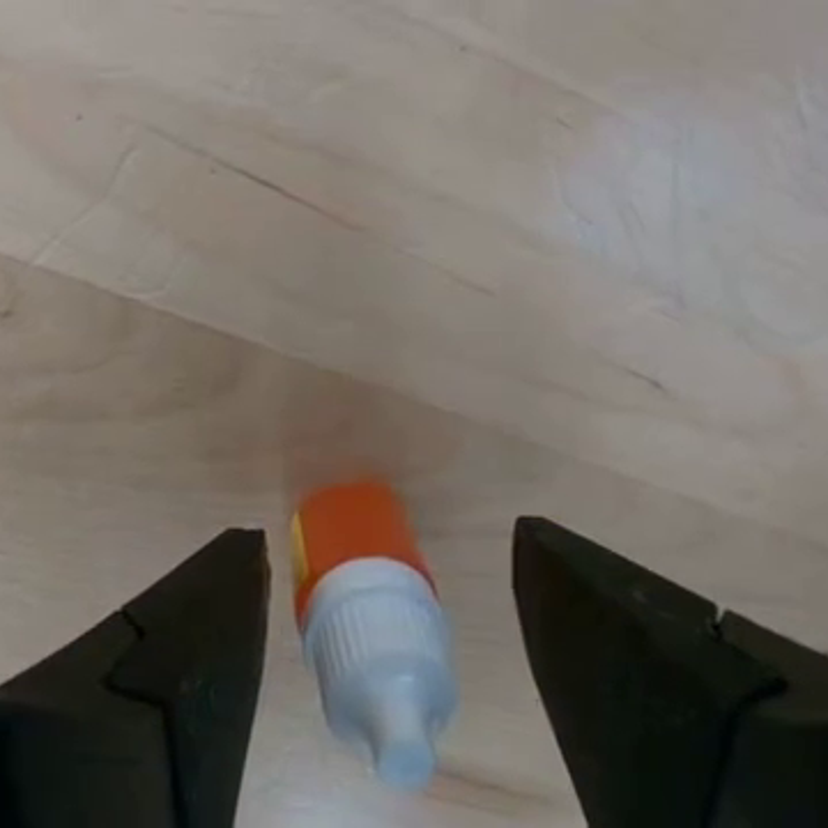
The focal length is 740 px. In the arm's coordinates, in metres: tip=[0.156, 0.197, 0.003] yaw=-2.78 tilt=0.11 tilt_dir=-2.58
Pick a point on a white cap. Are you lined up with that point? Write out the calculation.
White cap: at (355, 603)
Spot straight below the gripper: (394, 543)
Gap right in the picture ≈ -0.009 m
Gap up in the picture ≈ 0.002 m
Picture right, in the arm's axes = (cos(yaw), sin(yaw)) = (cos(-2.78), sin(-2.78)) = (-0.935, -0.354)
Picture up, in the arm's axes = (-sin(yaw), cos(yaw)) = (0.354, -0.935)
Move = gap right × picture right + gap up × picture up = -0.009 × (-0.935, -0.354) + 0.002 × (0.354, -0.935) = (0.009, 0.001) m
Goal = tip + move = (0.156, 0.197) + (0.009, 0.001) = (0.165, 0.198) m
Distance to move = √(0.009² + 0.001²) = 0.009 m
Lined up (within 0.02 m)? 0.009 < 0.02, so yes
